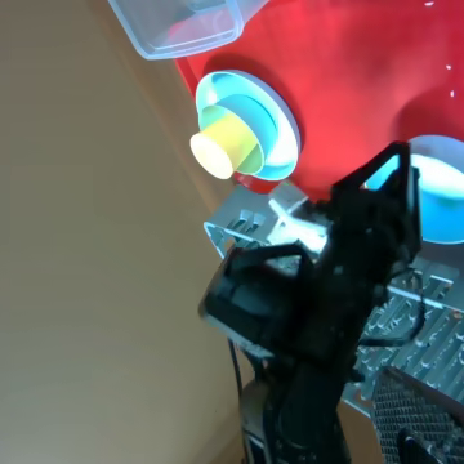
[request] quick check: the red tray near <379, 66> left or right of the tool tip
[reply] right
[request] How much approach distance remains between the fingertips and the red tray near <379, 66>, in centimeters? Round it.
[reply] 36
